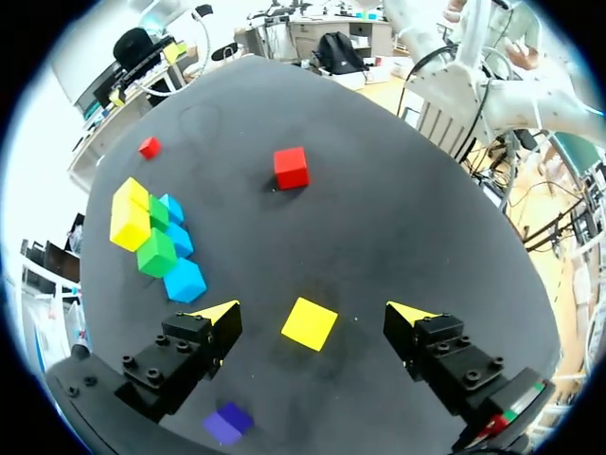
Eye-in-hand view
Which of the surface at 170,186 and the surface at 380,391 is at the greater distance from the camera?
the surface at 170,186

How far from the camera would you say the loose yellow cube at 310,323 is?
13.0 cm

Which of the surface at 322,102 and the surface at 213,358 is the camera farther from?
the surface at 322,102

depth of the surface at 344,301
16.2 cm

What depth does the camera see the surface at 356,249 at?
17.9 cm

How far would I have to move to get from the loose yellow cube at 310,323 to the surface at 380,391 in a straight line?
9.6 cm

